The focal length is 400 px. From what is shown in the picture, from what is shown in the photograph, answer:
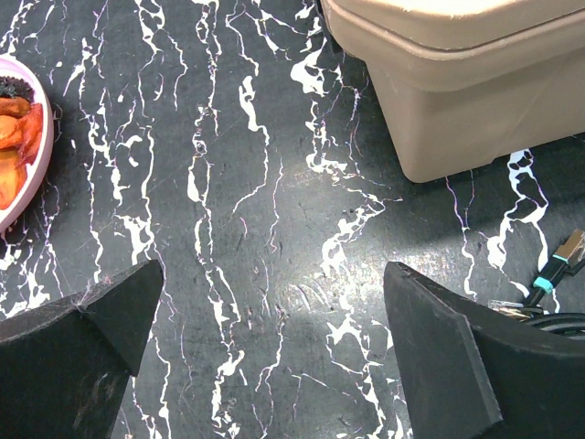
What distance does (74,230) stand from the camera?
33.4 cm

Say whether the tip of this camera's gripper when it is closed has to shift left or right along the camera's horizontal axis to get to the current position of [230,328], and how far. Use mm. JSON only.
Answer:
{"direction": "left", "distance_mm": 35}

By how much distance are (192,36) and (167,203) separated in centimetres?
16.0

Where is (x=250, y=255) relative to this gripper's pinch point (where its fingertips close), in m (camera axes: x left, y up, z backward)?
(0.022, -0.008, -0.144)

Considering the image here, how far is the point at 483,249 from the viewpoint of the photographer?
258mm

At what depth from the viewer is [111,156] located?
1.131 feet

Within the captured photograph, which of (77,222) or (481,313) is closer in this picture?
(481,313)

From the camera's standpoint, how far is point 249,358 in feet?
0.897

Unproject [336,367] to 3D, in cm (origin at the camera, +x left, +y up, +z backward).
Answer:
(-2.9, -9.7, -26.0)

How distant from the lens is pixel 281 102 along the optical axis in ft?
1.054

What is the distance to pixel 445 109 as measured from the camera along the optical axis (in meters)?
0.173

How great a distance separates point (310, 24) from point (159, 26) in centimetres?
14.7

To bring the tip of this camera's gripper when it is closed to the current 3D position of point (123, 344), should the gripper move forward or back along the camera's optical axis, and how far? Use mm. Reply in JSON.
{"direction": "back", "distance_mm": 34}

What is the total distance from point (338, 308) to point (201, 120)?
0.627 ft

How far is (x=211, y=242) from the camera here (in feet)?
0.993

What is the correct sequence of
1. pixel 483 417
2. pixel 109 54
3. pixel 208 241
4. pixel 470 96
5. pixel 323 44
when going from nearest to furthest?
1. pixel 483 417
2. pixel 470 96
3. pixel 208 241
4. pixel 323 44
5. pixel 109 54

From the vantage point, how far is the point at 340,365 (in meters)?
0.259

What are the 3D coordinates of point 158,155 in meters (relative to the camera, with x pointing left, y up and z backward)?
(0.113, 0.054, -0.334)

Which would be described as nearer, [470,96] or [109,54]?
[470,96]

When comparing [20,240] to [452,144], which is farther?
[20,240]

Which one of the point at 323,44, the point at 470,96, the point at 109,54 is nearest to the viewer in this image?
the point at 470,96

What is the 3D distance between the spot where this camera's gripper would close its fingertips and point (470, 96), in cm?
11.0

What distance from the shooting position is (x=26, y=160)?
34.6 centimetres

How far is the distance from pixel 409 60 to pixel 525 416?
97mm

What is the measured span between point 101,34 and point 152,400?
0.341 meters

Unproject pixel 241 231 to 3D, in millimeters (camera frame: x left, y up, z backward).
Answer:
(38, -9, -300)

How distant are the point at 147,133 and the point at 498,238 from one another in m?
0.287
